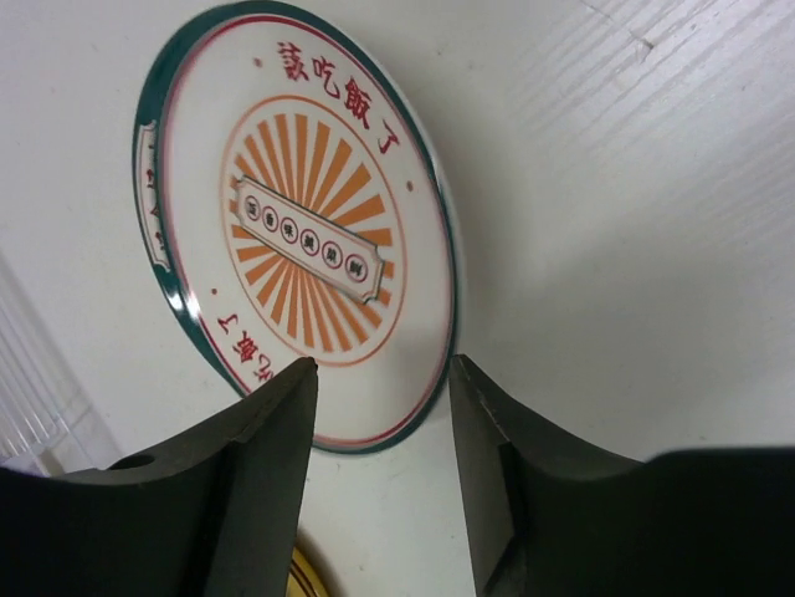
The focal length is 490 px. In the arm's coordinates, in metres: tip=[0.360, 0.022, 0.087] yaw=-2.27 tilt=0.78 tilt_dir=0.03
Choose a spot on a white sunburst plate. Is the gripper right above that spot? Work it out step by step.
White sunburst plate: pixel (304, 230)
Going straight down, the gripper lands at: (443, 327)
Error right in the picture ≈ -0.070 m
Error up in the picture ≈ 0.029 m
Picture right, in the arm's axes = (cos(yaw), sin(yaw)) = (cos(-2.27), sin(-2.27)) = (-0.644, -0.765)
Picture up, in the arm's axes = (-sin(yaw), cos(yaw)) = (0.765, -0.644)
Move = error right × picture right + error up × picture up = -0.070 × (-0.644, -0.765) + 0.029 × (0.765, -0.644) = (0.067, 0.035) m
New position = tip + move = (0.360, 0.022) + (0.067, 0.035) = (0.427, 0.057) m
Length of the move = √(0.067² + 0.035²) = 0.076 m
Lined up (within 0.02 m)? 0.076 ≥ 0.02, so no
